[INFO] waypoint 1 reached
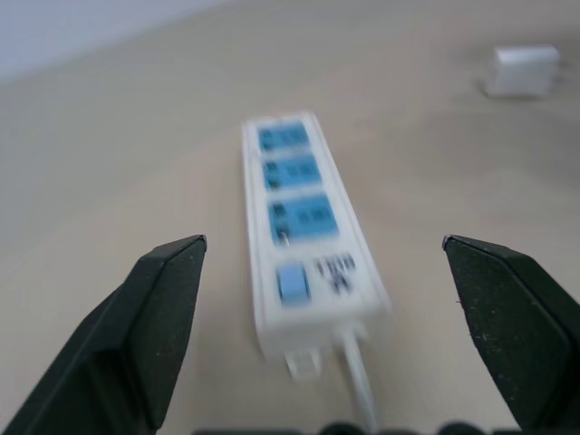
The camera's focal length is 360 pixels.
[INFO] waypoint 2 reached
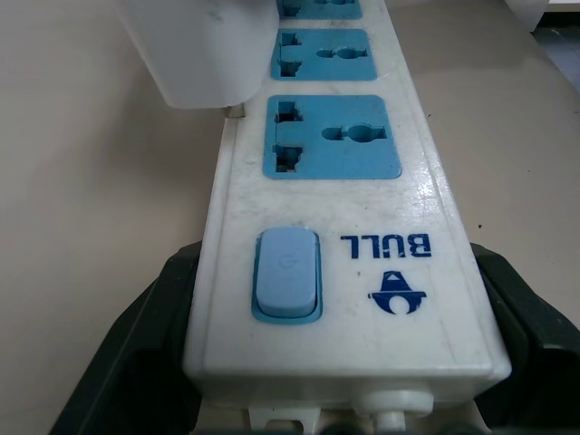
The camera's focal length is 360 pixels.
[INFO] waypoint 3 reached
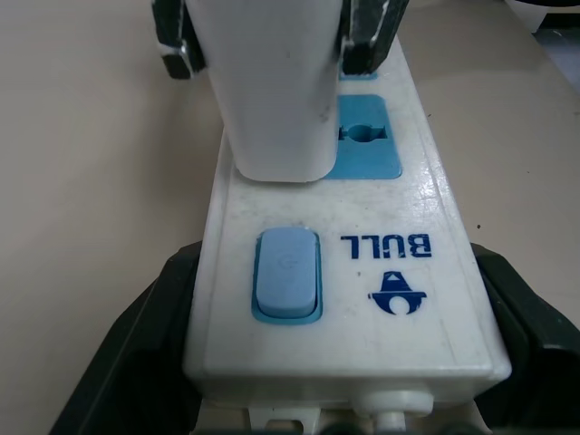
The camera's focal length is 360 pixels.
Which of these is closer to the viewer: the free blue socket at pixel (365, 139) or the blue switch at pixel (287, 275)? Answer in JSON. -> {"estimate": "blue switch"}
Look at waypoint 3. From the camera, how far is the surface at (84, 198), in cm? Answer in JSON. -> {"estimate_cm": 12.1}
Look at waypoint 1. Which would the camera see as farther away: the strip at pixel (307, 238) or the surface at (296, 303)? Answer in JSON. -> {"estimate": "strip at pixel (307, 238)"}
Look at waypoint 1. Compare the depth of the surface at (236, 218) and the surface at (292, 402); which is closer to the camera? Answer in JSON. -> {"estimate": "surface at (292, 402)"}
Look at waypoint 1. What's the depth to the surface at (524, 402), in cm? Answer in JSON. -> {"estimate_cm": 7.0}
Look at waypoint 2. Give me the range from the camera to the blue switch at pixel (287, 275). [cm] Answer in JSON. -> {"estimate_cm": 6.4}
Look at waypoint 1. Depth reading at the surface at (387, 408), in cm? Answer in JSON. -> {"estimate_cm": 14.6}
